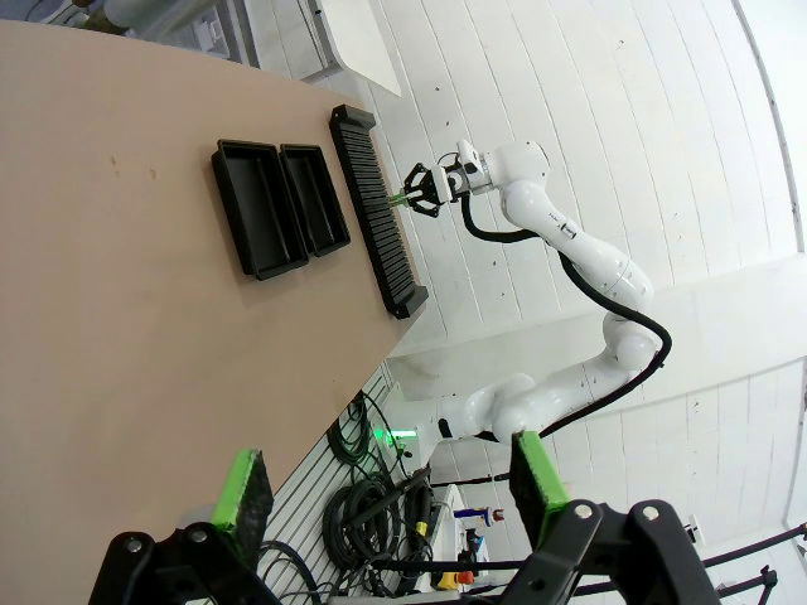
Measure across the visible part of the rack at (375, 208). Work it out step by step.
Physical size: about 48.0 cm
Opposite edges: (345, 105), (410, 317)
Apparent size = sqrt((410 - 345)^2 + (317 - 105)^2) = 222 px
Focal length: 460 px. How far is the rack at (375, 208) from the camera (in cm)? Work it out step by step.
Depth = focal length * physical size / apparent size = 460 * 48.0 / 222 = 99.5 cm
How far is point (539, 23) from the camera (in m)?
1.772
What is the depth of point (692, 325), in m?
1.934
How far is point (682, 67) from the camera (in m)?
1.617
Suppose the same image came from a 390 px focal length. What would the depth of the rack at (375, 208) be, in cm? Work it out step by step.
Depth = focal length * physical size / apparent size = 390 * 48.0 / 222 = 84.3 cm
